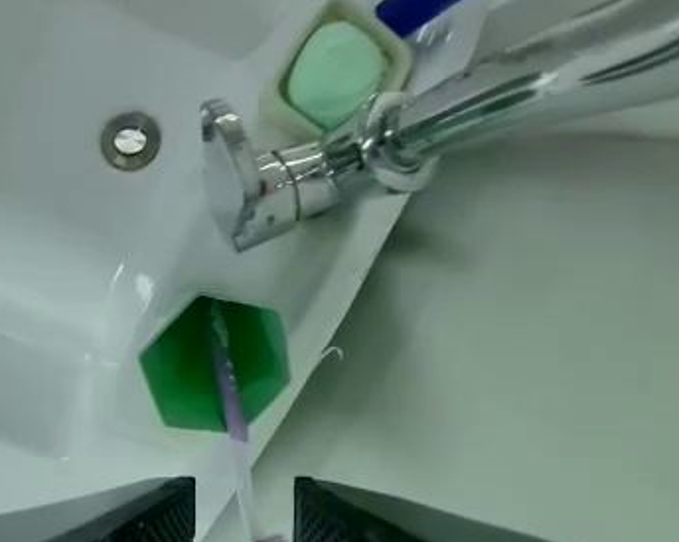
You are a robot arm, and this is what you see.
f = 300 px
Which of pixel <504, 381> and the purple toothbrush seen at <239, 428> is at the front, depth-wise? the purple toothbrush seen at <239, 428>
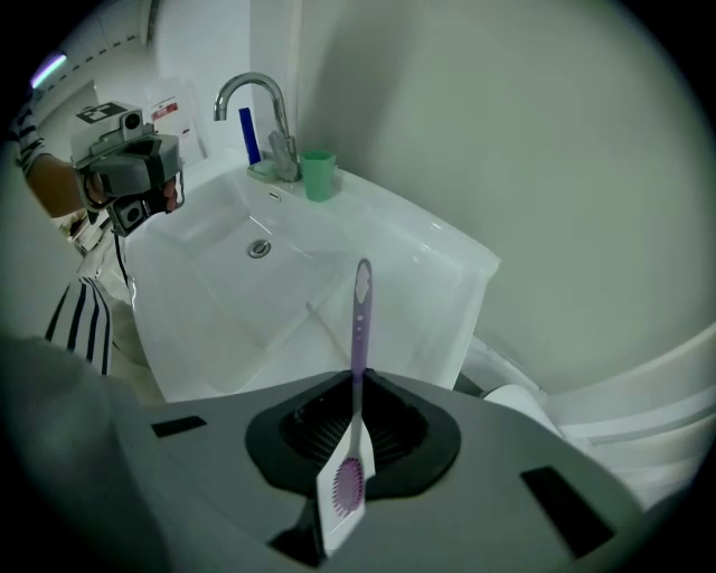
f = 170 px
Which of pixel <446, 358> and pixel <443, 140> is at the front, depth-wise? pixel <446, 358>
